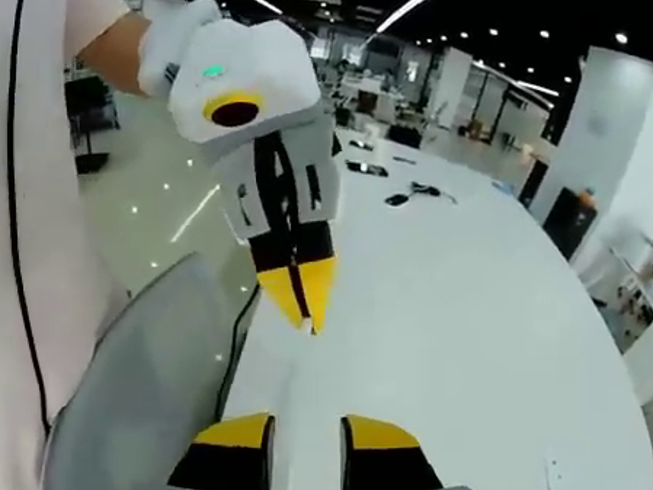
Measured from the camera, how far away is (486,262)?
2.754 feet

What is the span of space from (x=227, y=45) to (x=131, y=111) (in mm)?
6053

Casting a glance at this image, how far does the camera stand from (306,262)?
0.601 ft

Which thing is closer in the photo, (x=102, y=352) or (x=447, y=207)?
(x=102, y=352)

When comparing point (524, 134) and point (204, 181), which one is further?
point (524, 134)

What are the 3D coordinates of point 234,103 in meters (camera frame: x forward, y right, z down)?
(0.128, -0.041, -0.067)

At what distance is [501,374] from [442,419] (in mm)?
193

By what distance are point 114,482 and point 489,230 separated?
1226 millimetres

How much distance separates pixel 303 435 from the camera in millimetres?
354

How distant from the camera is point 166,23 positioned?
0.394 feet

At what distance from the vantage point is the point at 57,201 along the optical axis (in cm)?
18.6

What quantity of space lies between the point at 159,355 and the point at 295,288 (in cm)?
23.8

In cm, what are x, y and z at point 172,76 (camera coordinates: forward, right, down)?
(12.4, -7.5, -8.7)

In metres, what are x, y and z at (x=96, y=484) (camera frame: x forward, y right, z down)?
(0.152, -0.205, 0.214)

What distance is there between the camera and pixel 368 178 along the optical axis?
3.662 feet

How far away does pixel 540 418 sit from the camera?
43.2cm

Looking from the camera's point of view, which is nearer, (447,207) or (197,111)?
(197,111)

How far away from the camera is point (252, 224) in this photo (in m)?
0.184

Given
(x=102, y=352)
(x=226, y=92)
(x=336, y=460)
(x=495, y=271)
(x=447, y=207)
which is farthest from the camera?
(x=447, y=207)

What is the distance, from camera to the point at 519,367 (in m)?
0.533

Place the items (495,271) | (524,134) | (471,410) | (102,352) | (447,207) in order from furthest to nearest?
(524,134) → (447,207) → (495,271) → (471,410) → (102,352)

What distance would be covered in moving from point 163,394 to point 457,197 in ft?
4.105

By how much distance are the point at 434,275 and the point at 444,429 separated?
0.393 m
